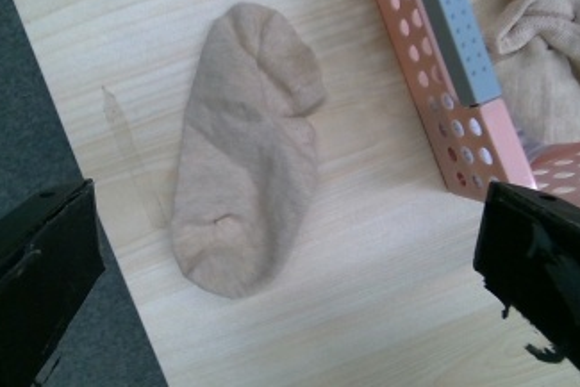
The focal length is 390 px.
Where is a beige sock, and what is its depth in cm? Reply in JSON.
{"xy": [247, 168], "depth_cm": 23.6}
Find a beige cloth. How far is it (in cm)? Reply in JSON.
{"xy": [557, 43], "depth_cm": 19.2}
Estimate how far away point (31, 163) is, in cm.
85.4
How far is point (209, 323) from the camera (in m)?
0.240
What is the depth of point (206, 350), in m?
0.241
